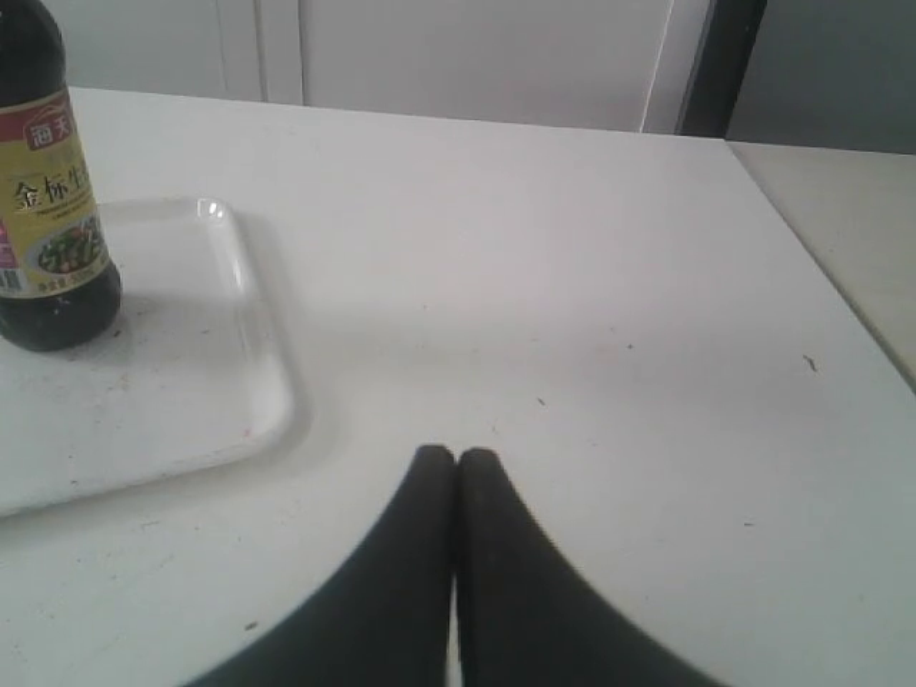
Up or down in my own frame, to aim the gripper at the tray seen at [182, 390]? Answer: down
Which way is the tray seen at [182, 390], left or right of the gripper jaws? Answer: left
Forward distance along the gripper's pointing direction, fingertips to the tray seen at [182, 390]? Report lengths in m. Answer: 0.225 m
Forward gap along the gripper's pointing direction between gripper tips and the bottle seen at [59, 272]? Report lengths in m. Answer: 0.235 m
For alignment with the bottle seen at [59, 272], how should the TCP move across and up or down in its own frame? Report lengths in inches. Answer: left by 7.5 in, down by 1.2 in
